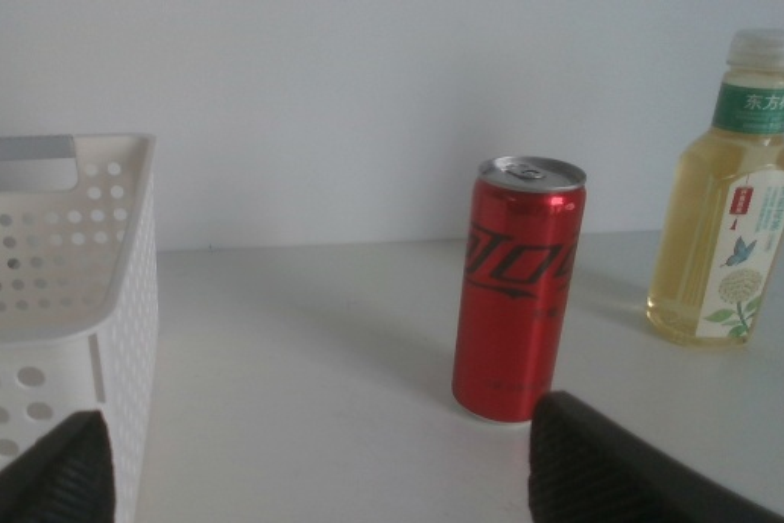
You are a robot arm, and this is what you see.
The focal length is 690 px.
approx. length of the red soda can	15.4 cm
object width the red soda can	5.3 cm
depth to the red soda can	33.2 cm
